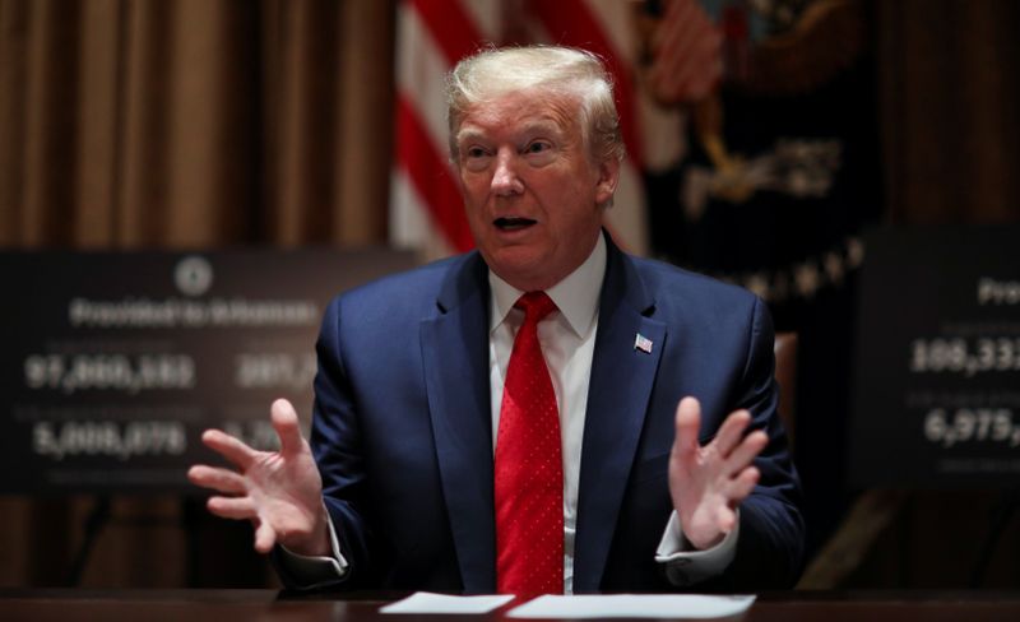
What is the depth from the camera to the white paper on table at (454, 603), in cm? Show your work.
Edges: (379, 612), (514, 596)
Actual span across the view ~ 17.7 cm
Span in pixels = sqrt((514 - 379)**2 + (612 - 596)**2) = 136 px
Focal length ~ 2420 px
Distance from the camera = focal length * actual span / span in pixels = 2420 * 17.7 / 136 = 315.0 cm
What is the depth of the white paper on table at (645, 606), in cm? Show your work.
Edges: (516, 606), (751, 606)
Actual span across the view ~ 29.6 cm
Span in pixels = 751 - 516 = 235 px
Distance from the camera = focal length * actual span / span in pixels = 2420 * 29.6 / 235 = 304.8 cm
